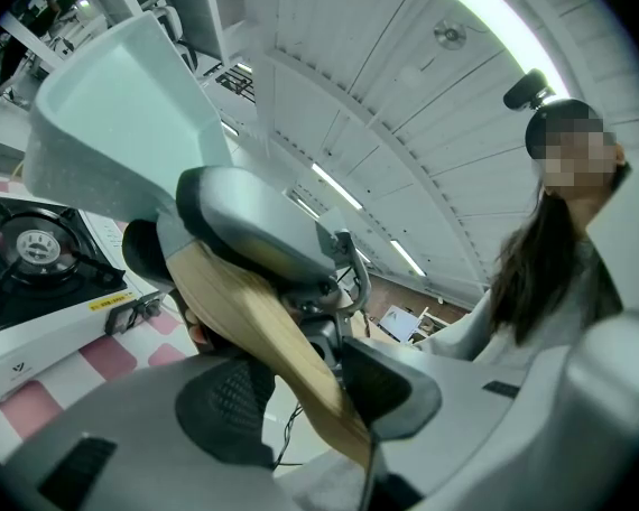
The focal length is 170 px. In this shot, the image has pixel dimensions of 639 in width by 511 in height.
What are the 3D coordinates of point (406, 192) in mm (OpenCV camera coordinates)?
(1336, -972, 2387)

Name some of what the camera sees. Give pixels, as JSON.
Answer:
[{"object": "pan", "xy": [119, 105]}, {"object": "stove", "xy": [18, 265]}, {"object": "handle", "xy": [278, 341]}]

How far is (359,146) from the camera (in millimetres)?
2235

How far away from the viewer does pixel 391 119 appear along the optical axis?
1.534 metres

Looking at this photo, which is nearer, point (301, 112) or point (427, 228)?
point (301, 112)

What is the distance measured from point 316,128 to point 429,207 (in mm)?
2173

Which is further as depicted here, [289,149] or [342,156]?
[289,149]

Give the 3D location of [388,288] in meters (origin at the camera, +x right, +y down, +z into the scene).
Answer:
(2.029, 0.965, 4.776)

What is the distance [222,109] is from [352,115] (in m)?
4.133

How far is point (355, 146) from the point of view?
227.6 centimetres

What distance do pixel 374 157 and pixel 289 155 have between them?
6.944ft

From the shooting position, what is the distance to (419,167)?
1821 millimetres

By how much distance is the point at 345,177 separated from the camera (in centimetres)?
316.9

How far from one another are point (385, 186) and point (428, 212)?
2.655ft

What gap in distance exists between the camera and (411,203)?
2494 millimetres

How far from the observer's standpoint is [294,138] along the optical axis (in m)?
3.046

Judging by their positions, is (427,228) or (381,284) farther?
(381,284)

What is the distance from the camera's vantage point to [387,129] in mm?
1674
